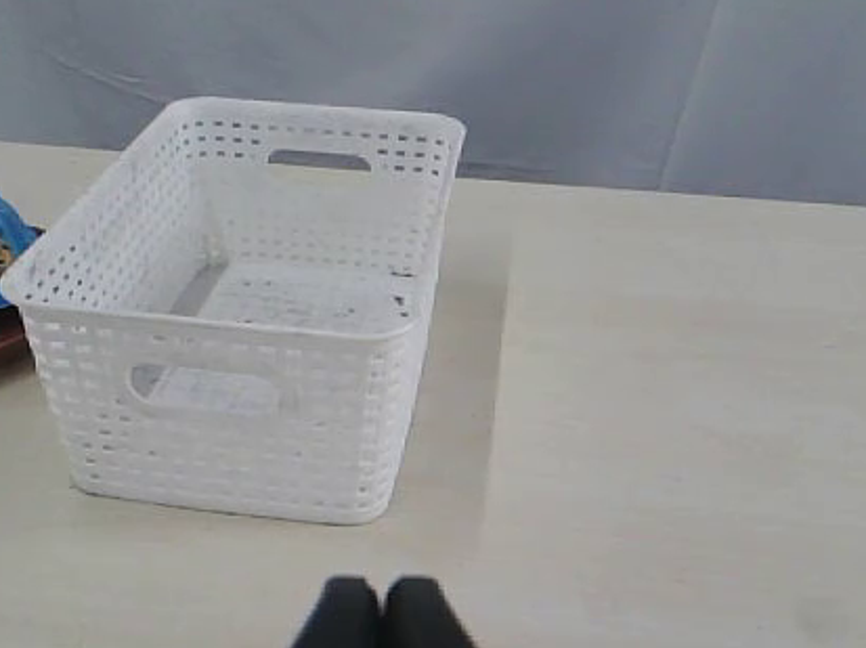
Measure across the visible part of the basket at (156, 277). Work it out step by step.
True size ≈ 14.7 cm
Opposite edges: (8, 272), (428, 325)
Size in the image = √((428 - 8)² + (325 - 272)²) = 423 px
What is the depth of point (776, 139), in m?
0.94
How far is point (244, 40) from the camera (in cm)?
98.6
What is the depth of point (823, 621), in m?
0.35
